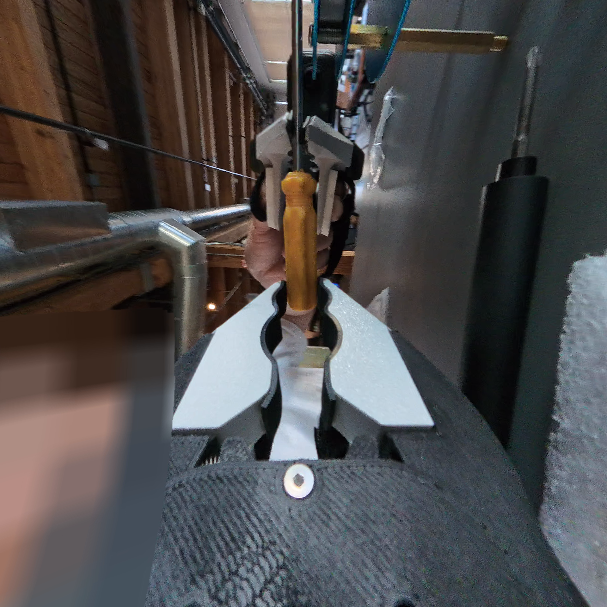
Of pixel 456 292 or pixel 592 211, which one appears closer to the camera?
pixel 592 211

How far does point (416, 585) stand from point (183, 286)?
304.2cm

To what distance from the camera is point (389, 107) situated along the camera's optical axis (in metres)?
0.240

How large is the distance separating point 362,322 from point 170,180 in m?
4.668

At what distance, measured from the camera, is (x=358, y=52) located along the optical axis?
2907mm

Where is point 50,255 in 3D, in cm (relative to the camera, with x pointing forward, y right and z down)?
(148.8, -147.7, -28.2)

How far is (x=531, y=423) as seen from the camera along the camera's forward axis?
7.9 centimetres

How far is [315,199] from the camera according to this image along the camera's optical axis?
16.8cm

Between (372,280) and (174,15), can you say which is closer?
(372,280)

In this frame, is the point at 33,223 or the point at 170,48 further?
the point at 170,48

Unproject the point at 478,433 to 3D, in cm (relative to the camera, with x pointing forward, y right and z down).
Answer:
(6.2, 4.3, 3.2)

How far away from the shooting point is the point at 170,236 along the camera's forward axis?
8.455 feet

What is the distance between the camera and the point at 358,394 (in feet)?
0.236

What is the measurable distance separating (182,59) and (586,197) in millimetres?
5661

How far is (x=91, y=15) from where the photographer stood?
2432 mm

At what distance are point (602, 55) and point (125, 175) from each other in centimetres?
381.7

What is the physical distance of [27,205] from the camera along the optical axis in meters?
1.373

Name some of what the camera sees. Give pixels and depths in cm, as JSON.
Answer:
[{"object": "screwdriver", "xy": [299, 243], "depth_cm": 12.5}]
